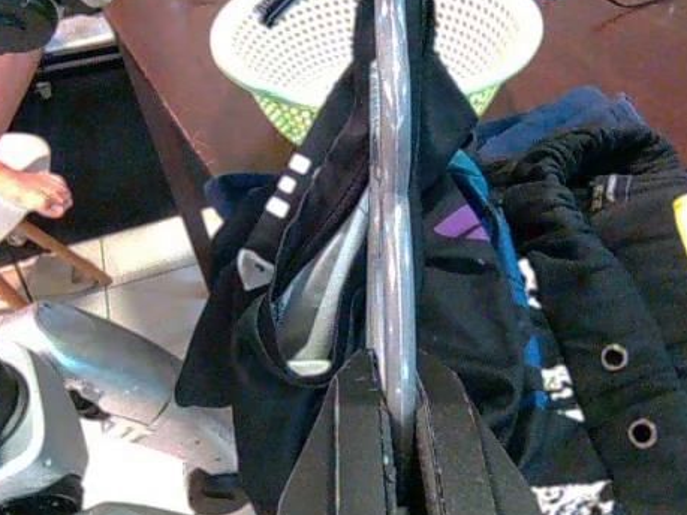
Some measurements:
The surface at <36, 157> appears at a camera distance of 1052 mm.
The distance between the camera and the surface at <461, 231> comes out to 337 mm.
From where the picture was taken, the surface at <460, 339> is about 303 mm away.
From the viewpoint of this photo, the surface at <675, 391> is 284 mm away.
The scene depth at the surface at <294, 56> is 691 mm.
